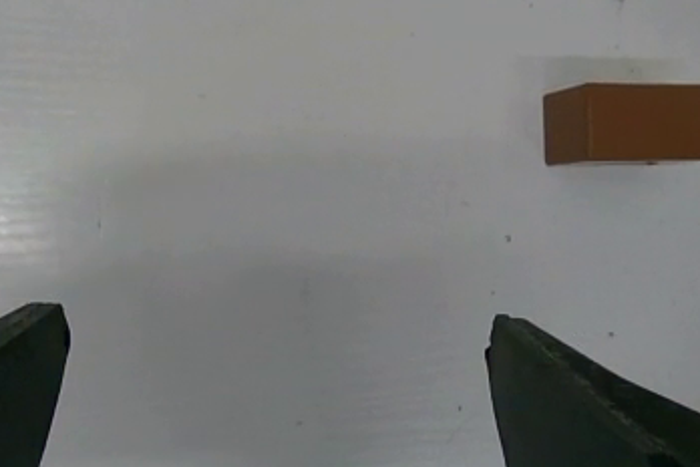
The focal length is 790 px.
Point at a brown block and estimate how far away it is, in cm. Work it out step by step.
Location: (596, 121)
Opposite edges: (628, 82), (629, 161)
Size in pixels = √((629 - 628)² + (161 - 82)²) = 79 px
Real size ≈ 3.0 cm
Depth = focal length × real size / size in pixels = 790 × 3.0 / 79 = 30.0 cm
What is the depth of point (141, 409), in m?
0.280
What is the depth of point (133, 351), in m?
0.279
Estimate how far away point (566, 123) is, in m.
0.307
